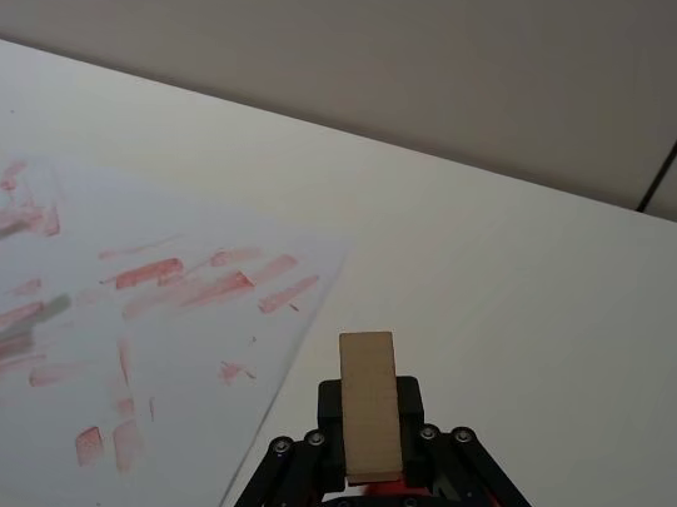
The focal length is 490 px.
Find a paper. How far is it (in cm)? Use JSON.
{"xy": [135, 316], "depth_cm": 29.5}
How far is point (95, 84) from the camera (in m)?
0.443
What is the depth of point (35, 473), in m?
0.245
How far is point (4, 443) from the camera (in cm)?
25.6
